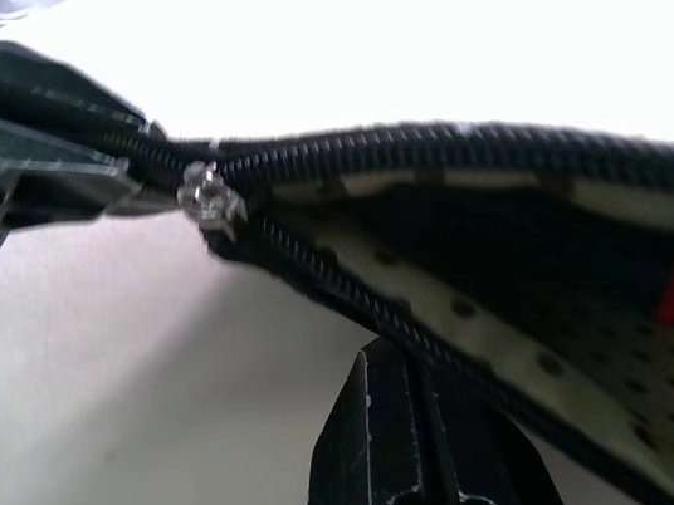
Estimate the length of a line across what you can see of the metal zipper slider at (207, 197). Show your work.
Actual size: about 1.1 cm
Edge pixels: (185, 171), (235, 232)
Apparent size = sqrt((235 - 185)^2 + (232 - 171)^2) = 79 px
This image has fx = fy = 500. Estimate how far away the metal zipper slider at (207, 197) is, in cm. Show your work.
Distance = focal length * actual size / apparent size = 500 * 1.1 / 79 = 7.0 cm
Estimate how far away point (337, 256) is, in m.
0.071
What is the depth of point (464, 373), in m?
0.062
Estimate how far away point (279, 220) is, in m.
0.072
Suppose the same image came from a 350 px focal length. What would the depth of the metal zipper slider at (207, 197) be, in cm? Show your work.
Distance = focal length * actual size / apparent size = 350 * 1.1 / 79 = 4.9 cm
